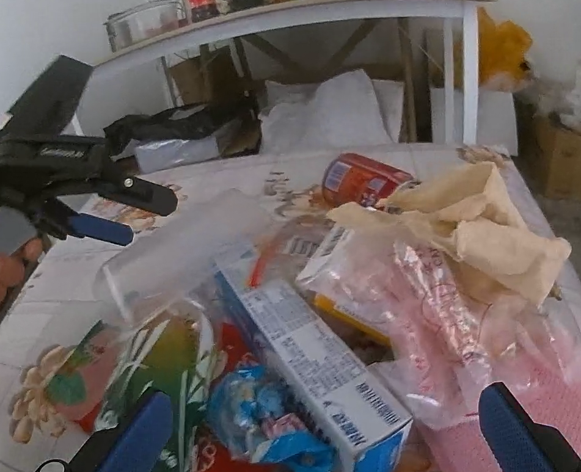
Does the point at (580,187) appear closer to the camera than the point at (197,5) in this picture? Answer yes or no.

No.

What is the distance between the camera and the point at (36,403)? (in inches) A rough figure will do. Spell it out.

Ten inches.

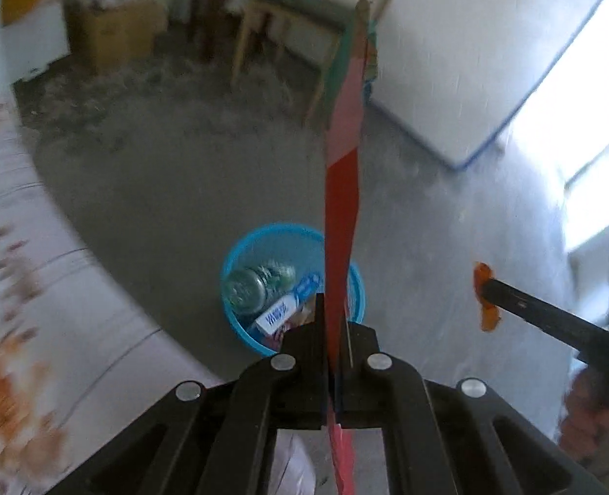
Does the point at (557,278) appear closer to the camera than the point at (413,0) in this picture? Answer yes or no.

No.

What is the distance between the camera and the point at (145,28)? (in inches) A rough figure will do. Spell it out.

Thirty-four inches.

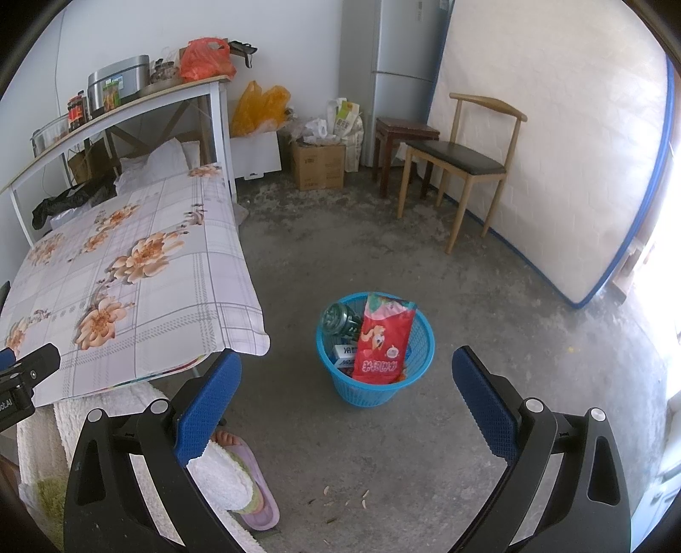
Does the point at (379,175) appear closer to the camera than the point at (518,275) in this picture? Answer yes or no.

No.

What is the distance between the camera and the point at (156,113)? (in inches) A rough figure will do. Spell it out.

Forty-four inches.

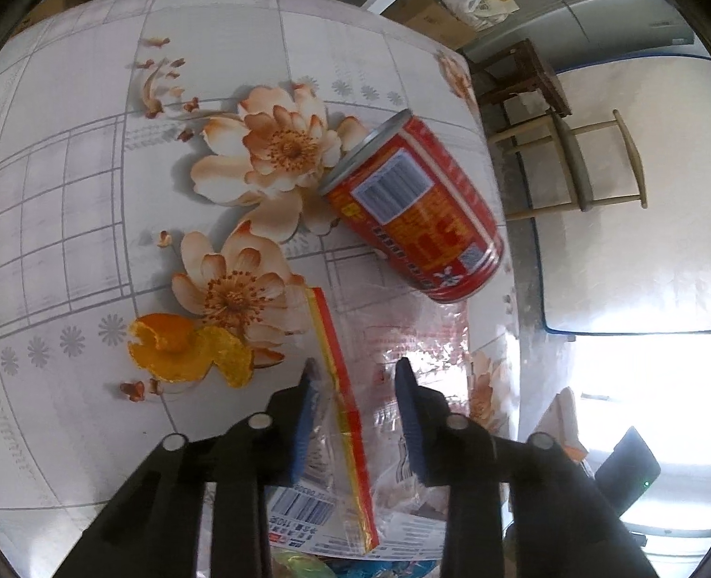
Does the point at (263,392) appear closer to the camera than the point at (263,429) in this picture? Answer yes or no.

No.

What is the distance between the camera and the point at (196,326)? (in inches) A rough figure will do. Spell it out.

Four inches.

